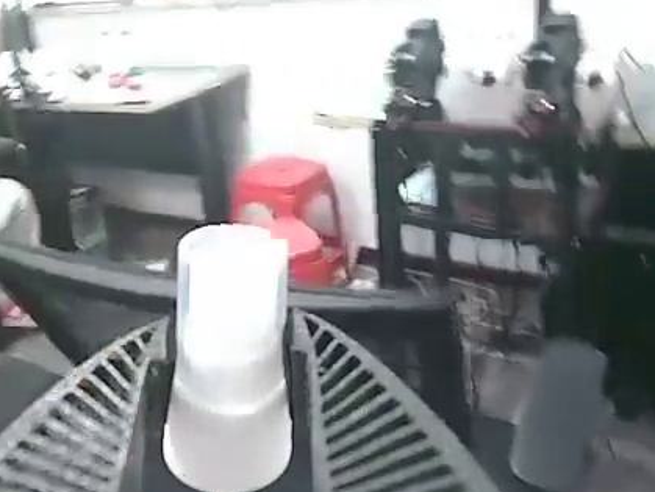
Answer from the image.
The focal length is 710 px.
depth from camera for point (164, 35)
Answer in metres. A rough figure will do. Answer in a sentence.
The distance between the lens and point (164, 35) is 2.3 m.
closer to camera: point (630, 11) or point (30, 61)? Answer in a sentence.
Comparing point (630, 11) and point (30, 61), the smaller distance from the camera belongs to point (630, 11).
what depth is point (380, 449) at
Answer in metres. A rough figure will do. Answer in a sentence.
From the viewpoint of this photo, point (380, 449) is 0.1 m away.
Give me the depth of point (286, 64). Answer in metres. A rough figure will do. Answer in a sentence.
Measured from the camera, point (286, 64) is 2.1 m away.
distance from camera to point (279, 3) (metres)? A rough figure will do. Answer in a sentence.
Point (279, 3) sits 2.0 m from the camera.
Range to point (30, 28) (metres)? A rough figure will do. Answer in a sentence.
The distance between the lens and point (30, 28) is 2.6 m.
